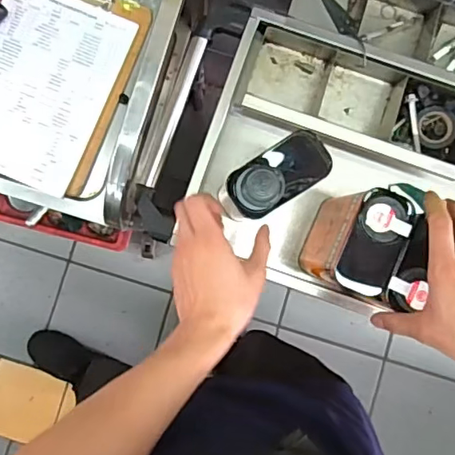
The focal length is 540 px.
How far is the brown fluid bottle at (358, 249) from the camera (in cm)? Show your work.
Opposite edges: (382, 187), (340, 287)
Real span ~ 13.6 cm
Apparent span = sqrt((382 - 340)**2 + (287 - 187)**2) = 108 px
Distance = focal length * real span / apparent span = 540 * 13.6 / 108 = 68.0 cm
